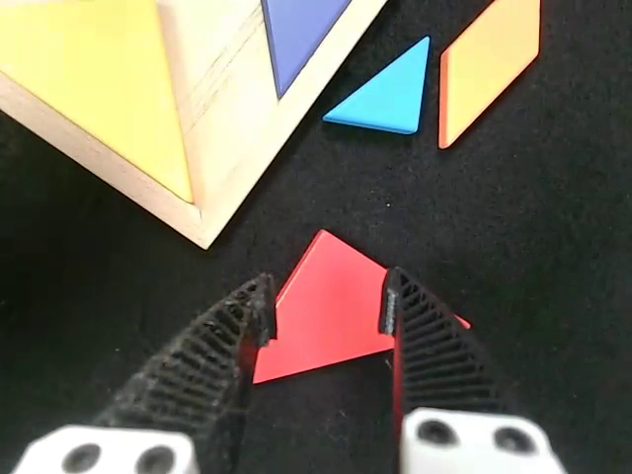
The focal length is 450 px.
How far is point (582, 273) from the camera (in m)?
0.183
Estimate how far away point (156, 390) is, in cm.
8.9
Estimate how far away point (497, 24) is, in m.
0.162
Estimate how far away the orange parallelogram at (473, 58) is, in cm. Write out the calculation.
Real size ≈ 2.5 cm
Edges: (455, 40), (505, 88)
Size in pixels = √((505 − 455)² + (88 − 40)²) = 69 px
Depth = focal length × real size / size in pixels = 450 × 2.5 / 69 = 16.3 cm
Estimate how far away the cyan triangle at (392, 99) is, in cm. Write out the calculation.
Real size ≈ 2.5 cm
Edges: (374, 76), (417, 131)
Size in pixels = √((417 − 374)² + (131 − 76)²) = 70 px
Depth = focal length × real size / size in pixels = 450 × 2.5 / 70 = 16.1 cm
